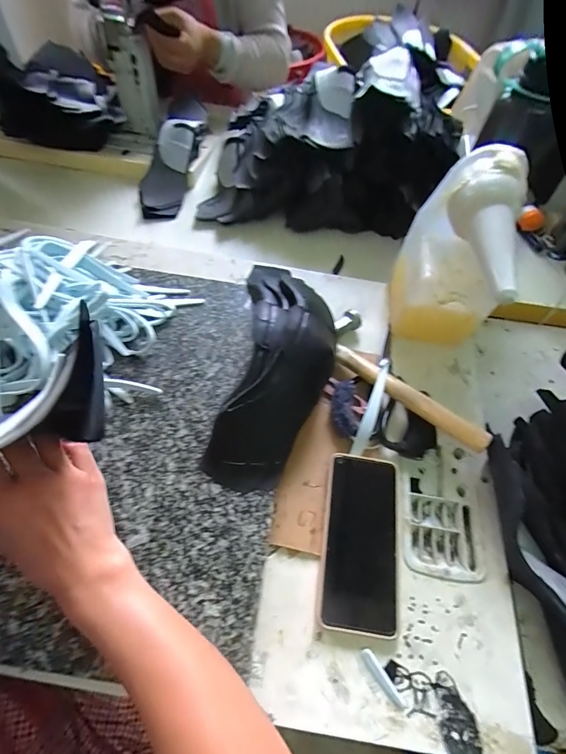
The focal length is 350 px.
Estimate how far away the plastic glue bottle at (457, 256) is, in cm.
42.8
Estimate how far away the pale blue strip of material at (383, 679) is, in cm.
31.1
